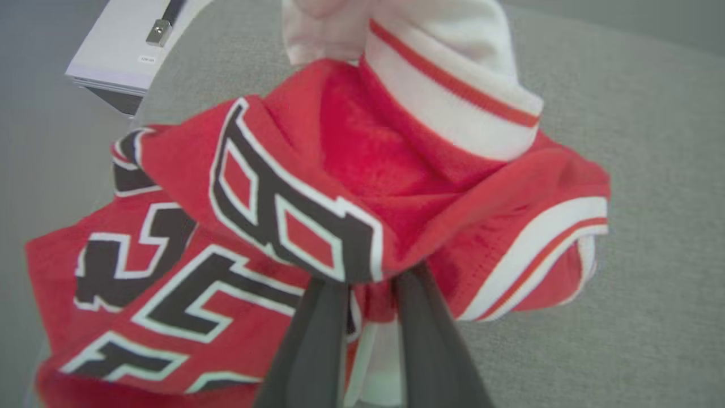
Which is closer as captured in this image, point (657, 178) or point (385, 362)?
point (385, 362)

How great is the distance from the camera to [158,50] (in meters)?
0.42

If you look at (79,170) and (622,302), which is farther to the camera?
(79,170)

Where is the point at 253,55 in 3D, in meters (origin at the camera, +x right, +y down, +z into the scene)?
(-0.074, -0.095, 0.188)

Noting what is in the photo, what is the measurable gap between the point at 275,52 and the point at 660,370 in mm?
277

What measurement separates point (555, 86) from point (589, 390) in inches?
6.44

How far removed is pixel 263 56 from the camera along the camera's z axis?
0.611 ft

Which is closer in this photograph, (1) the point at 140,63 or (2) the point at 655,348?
(2) the point at 655,348

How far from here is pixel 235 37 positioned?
0.20 m

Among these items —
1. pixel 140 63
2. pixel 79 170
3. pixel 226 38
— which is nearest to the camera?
pixel 226 38

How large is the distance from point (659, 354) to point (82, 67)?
2.316 ft

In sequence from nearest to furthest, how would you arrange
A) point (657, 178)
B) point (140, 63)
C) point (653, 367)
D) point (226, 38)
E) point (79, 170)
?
1. point (653, 367)
2. point (657, 178)
3. point (226, 38)
4. point (140, 63)
5. point (79, 170)

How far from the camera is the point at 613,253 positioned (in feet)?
0.44

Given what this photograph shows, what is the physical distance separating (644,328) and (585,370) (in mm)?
37

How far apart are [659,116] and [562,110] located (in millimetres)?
63

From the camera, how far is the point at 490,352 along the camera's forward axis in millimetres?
125

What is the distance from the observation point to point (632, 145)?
0.15 metres

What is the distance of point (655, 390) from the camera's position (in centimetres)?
11.8

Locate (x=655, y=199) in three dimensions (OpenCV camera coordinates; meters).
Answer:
(0.160, 0.003, 0.143)

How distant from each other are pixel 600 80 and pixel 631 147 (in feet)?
0.16

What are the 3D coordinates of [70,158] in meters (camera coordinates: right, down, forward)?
(-0.631, -0.076, 0.571)

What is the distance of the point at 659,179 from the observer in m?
0.15

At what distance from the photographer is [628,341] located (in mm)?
124
